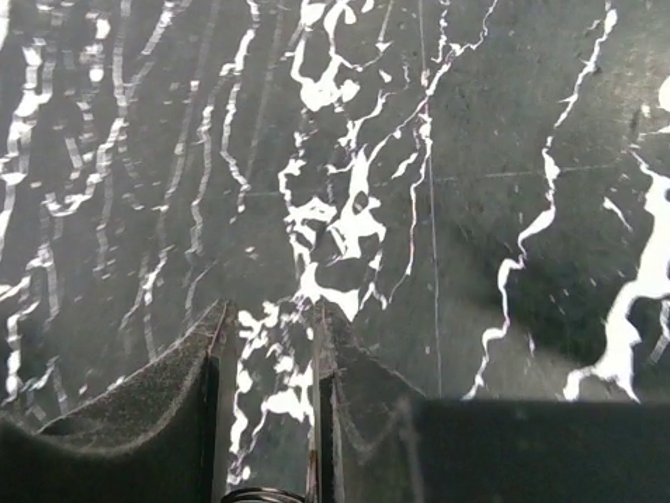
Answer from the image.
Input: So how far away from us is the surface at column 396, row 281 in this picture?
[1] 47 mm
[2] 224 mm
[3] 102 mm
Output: 2
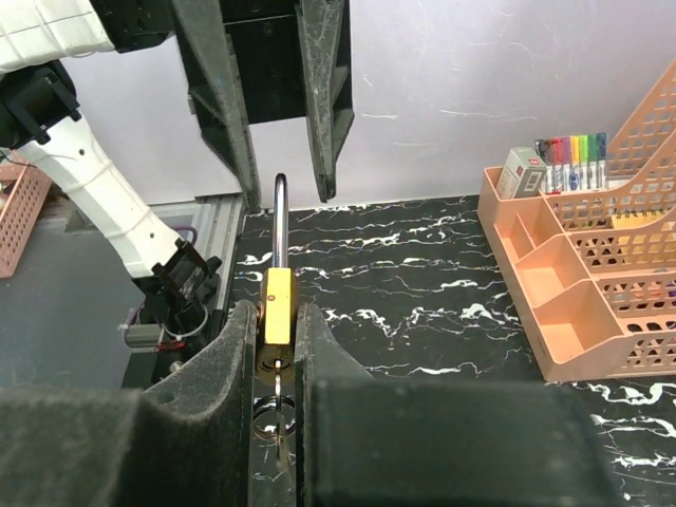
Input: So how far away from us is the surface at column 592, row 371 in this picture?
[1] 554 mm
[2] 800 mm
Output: 1
